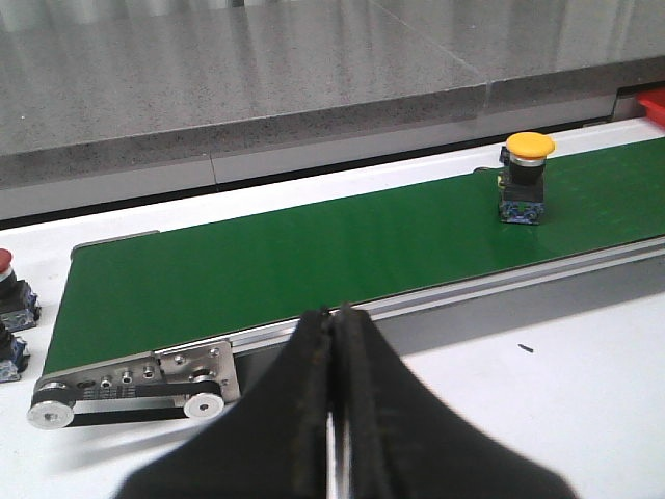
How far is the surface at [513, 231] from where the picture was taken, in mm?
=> Roughly 445 millimeters.
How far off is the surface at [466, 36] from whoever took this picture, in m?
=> 0.841 meters, roughly.
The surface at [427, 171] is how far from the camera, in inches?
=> 26.8 inches, roughly.
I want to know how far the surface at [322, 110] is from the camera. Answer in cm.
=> The camera is 63.5 centimeters from the surface at [322, 110].
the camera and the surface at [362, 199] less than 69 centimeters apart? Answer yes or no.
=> yes
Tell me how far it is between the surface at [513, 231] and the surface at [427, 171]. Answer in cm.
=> About 25.0 centimeters.
